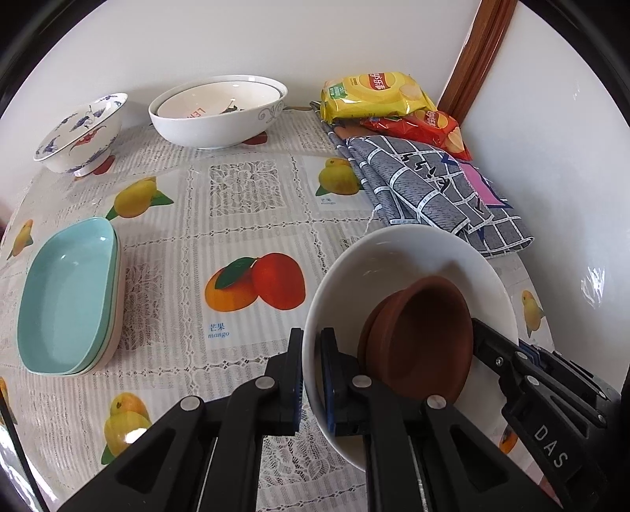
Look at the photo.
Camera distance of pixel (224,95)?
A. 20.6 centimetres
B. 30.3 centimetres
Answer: B
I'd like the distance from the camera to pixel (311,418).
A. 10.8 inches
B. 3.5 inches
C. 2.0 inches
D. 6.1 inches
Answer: D
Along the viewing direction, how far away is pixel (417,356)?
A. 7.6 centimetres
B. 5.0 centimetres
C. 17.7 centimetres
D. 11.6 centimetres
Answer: D
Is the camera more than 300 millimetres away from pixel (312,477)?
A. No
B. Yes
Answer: A
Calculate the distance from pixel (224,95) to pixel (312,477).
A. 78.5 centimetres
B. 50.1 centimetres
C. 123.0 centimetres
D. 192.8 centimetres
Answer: B
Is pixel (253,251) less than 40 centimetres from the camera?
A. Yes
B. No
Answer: A
